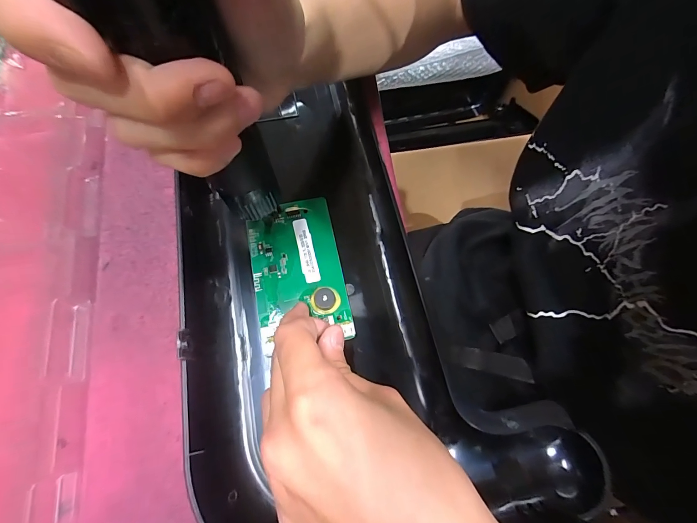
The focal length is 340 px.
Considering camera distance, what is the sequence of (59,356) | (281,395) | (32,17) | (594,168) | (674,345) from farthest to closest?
1. (594,168)
2. (674,345)
3. (59,356)
4. (281,395)
5. (32,17)

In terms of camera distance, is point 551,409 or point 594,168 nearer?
point 551,409

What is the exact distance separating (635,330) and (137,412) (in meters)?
0.353

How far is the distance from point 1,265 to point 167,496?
19.5 cm

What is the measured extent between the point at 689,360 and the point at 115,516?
0.369 m

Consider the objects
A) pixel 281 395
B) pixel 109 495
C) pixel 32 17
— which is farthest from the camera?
pixel 109 495

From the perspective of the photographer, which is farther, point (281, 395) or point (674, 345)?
point (674, 345)

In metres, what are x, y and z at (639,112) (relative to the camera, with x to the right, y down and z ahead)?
(0.205, -0.106, 0.238)

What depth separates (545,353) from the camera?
33.0cm

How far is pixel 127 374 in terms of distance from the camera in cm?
21.2

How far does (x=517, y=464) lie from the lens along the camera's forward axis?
0.197 metres

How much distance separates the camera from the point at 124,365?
21.3cm

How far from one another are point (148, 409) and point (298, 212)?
15.9 cm

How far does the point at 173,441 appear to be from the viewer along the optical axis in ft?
0.653

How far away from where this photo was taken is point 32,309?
0.730ft

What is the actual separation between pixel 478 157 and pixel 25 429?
2.060ft

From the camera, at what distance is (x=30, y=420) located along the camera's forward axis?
199 millimetres

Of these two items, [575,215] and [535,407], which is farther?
[575,215]

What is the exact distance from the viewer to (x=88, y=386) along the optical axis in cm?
20.7

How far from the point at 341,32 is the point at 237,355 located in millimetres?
203

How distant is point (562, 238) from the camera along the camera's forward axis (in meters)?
0.310

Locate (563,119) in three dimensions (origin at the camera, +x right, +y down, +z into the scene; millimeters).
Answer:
(177, -117, 277)

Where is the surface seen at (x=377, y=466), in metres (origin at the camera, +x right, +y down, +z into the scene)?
(0.010, 0.074, 0.121)
